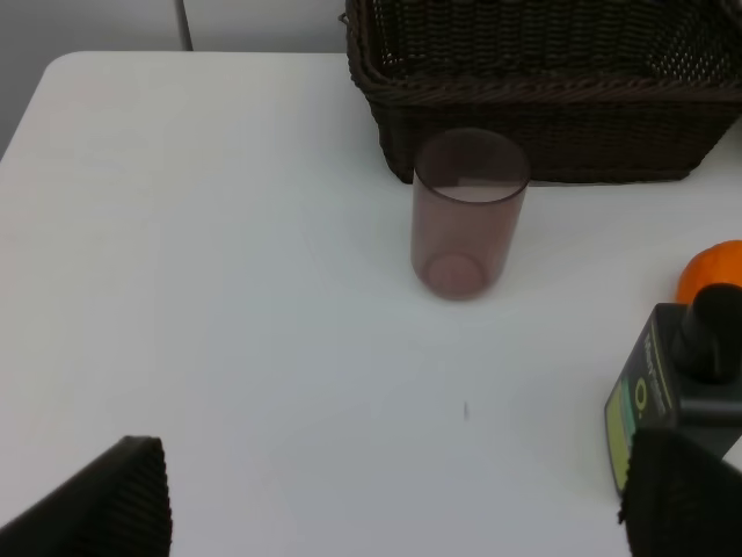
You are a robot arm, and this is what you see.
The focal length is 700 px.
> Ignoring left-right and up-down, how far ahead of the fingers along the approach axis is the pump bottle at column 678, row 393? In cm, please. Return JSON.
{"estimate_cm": 15.9}
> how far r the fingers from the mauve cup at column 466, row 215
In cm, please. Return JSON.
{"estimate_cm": 28.8}
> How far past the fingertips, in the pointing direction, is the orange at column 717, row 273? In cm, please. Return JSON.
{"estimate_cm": 29.4}
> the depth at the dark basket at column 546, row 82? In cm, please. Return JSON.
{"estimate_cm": 46.0}
